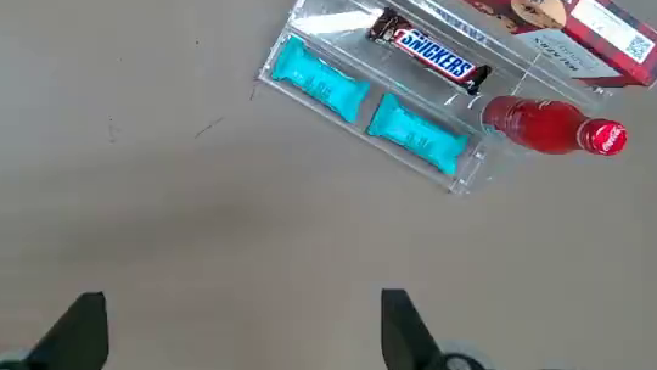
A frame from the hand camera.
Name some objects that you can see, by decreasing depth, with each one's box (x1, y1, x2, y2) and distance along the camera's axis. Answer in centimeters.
1. turquoise wrapped snack: [366, 92, 468, 176], 59.9 cm
2. turquoise wrapped snack: [271, 37, 370, 123], 59.1 cm
3. Snickers chocolate bar: [367, 7, 492, 95], 52.4 cm
4. red bottle: [482, 96, 628, 156], 43.1 cm

